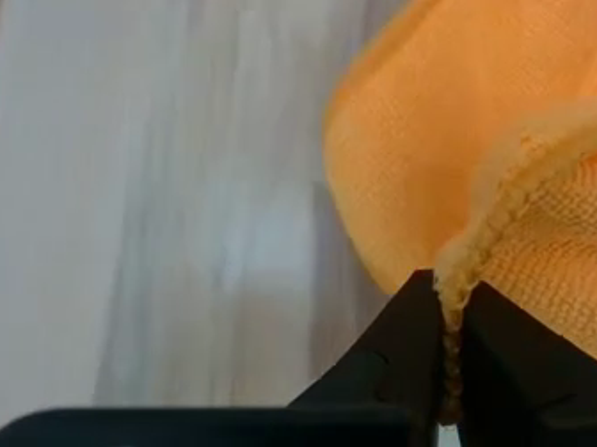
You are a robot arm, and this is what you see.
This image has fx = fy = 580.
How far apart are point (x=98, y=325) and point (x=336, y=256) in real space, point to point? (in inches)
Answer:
2.5 in
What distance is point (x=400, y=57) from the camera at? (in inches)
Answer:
5.2 in
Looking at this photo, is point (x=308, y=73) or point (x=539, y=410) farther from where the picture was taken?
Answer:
point (x=308, y=73)
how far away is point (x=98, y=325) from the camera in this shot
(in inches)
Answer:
6.1 in
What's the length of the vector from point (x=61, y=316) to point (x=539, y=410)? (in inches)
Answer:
5.2 in
